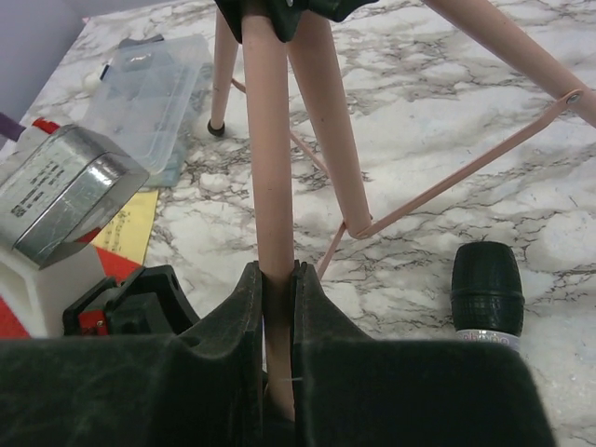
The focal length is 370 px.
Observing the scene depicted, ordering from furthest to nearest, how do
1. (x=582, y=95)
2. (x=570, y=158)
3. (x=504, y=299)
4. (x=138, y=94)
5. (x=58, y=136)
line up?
(x=138, y=94)
(x=570, y=158)
(x=504, y=299)
(x=582, y=95)
(x=58, y=136)

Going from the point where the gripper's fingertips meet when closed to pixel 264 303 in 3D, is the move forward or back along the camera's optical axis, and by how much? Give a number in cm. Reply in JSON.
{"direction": "back", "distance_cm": 2.6}

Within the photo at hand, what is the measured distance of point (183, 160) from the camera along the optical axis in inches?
16.45

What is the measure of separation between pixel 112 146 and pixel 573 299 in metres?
0.297

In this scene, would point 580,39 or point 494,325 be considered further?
point 580,39

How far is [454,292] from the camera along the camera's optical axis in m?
0.247

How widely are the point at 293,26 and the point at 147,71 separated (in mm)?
411

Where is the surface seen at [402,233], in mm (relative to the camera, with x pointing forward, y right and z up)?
(308, 86, -6)

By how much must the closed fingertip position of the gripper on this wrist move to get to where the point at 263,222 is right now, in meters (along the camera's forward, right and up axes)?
(-0.023, -0.007, 0.021)

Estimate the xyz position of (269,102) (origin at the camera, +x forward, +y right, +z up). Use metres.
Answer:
(0.115, -0.010, 0.039)

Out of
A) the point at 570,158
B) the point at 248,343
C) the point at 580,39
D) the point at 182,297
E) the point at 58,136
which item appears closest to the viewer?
the point at 248,343

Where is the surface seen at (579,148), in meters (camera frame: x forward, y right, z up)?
(0.300, 0.232, 0.065)

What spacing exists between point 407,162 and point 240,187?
16.7 centimetres

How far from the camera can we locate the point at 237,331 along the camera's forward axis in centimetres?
8.1

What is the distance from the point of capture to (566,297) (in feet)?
0.833

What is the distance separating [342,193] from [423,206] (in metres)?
0.129

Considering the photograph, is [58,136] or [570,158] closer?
[58,136]

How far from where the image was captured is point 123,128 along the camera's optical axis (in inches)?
16.20

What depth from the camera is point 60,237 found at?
110mm

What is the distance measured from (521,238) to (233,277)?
0.790 ft

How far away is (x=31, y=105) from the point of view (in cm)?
61.2

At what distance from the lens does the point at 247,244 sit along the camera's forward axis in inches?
13.58

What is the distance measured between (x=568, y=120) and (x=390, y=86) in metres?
0.166

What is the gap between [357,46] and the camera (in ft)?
1.406

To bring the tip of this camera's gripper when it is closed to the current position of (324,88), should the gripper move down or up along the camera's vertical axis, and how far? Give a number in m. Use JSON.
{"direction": "up", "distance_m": 0.079}

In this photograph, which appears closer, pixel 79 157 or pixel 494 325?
pixel 79 157

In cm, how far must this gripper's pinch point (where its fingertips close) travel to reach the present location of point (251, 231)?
20.5
